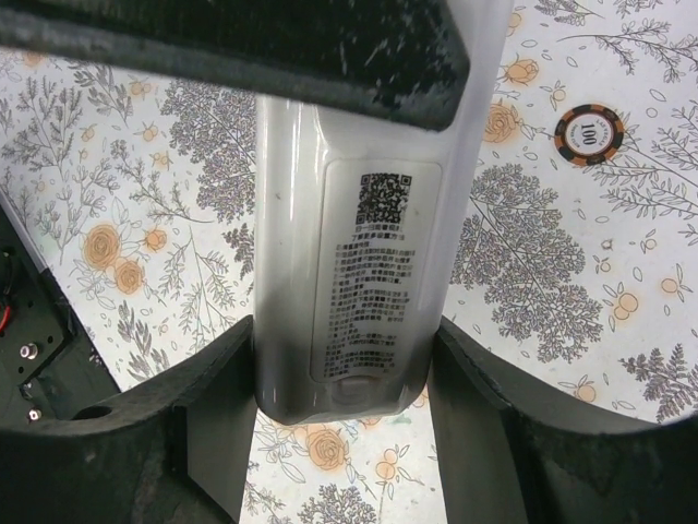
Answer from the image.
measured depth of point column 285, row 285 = 104 mm
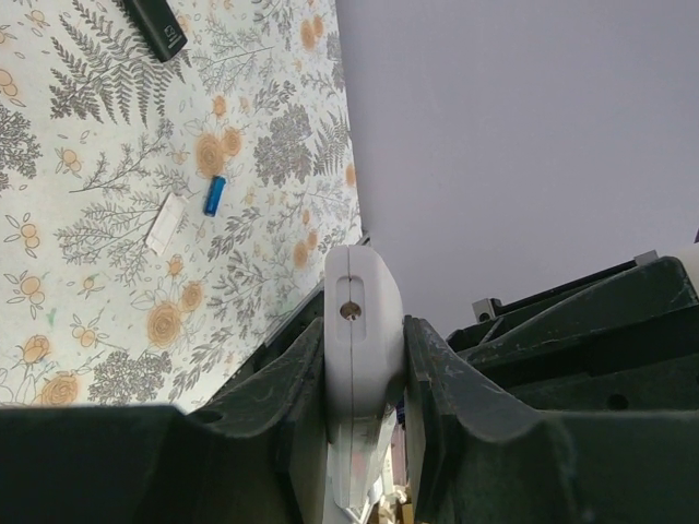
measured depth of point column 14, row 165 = 315 mm
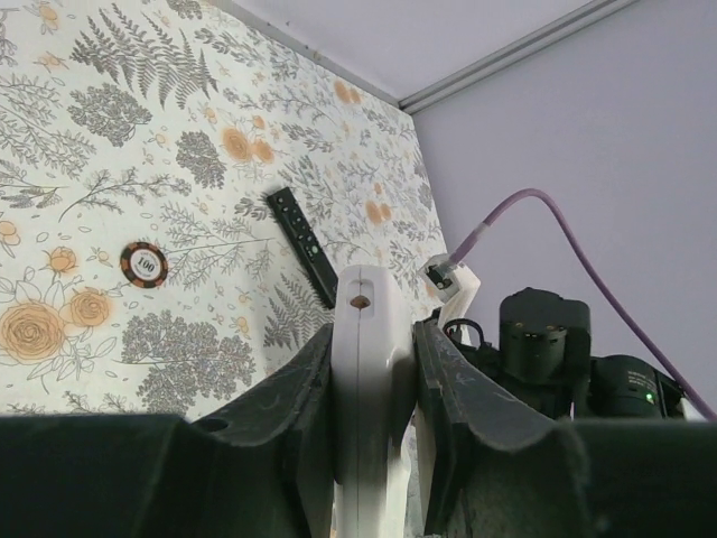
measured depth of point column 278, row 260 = 544 mm
